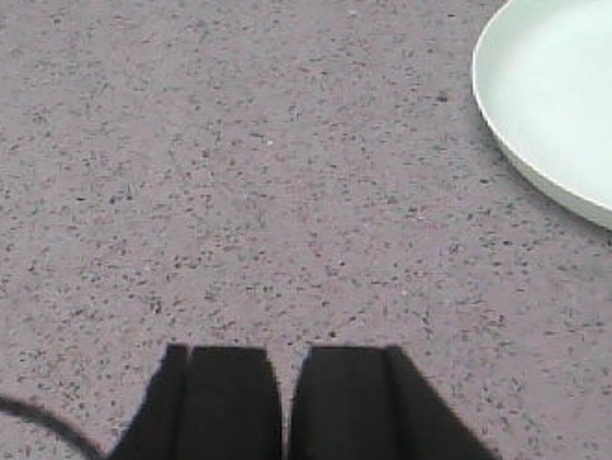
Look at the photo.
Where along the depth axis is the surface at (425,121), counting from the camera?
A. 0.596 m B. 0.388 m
B.
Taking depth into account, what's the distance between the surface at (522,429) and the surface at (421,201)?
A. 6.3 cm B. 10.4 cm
B.
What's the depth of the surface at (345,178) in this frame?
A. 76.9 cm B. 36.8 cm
B.
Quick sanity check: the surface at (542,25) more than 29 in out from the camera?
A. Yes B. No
B.
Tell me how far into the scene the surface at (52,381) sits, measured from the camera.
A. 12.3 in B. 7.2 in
A.
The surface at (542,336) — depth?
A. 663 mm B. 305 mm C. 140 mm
B.
